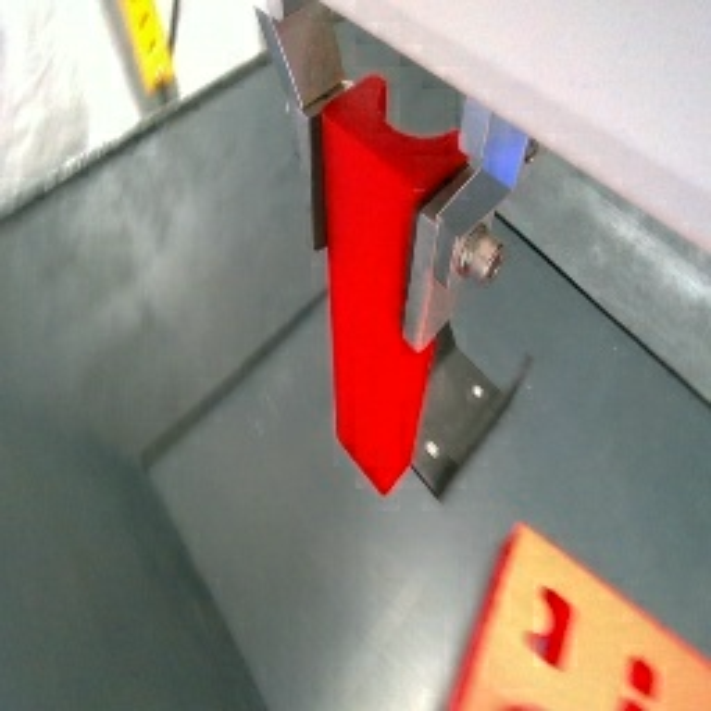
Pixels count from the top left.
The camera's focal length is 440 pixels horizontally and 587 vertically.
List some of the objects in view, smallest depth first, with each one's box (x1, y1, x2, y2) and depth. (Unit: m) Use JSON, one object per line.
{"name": "yellow level tool", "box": [119, 0, 175, 94], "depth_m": 0.446}
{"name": "black metal bracket", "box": [411, 325, 530, 497], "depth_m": 0.470}

